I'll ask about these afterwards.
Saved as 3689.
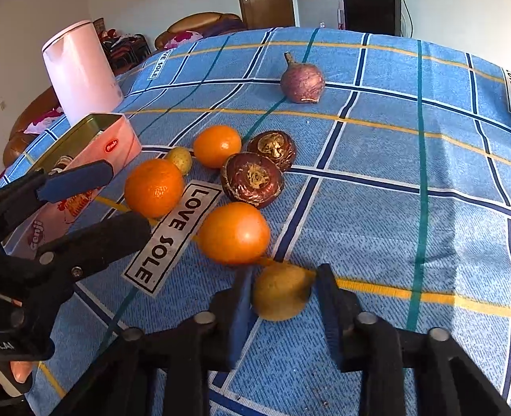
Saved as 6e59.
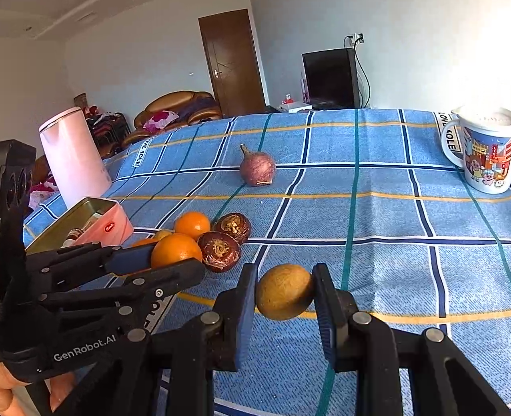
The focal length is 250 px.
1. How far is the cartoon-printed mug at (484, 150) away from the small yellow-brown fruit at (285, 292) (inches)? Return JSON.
{"result_in": 10.8}
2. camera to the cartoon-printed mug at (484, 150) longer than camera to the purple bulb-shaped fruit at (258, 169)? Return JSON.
{"result": false}
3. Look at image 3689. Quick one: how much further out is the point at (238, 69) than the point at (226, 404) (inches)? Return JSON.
{"result_in": 9.3}
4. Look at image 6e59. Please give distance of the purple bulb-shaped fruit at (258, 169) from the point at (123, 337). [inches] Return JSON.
{"result_in": 10.7}
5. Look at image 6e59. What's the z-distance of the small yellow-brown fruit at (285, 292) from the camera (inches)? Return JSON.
{"result_in": 4.0}
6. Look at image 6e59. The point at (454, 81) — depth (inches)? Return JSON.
{"result_in": 28.7}
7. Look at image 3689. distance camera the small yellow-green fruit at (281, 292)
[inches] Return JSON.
{"result_in": 4.1}
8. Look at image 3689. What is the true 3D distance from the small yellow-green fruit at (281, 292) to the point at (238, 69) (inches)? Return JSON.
{"result_in": 13.1}
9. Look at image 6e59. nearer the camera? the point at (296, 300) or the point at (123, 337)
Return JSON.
{"result": "point at (123, 337)"}
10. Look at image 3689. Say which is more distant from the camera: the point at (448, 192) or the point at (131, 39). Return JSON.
{"result": "point at (131, 39)"}
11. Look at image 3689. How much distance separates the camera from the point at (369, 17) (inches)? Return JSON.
{"result_in": 46.0}
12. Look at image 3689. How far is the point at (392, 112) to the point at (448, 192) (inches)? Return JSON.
{"result_in": 4.7}
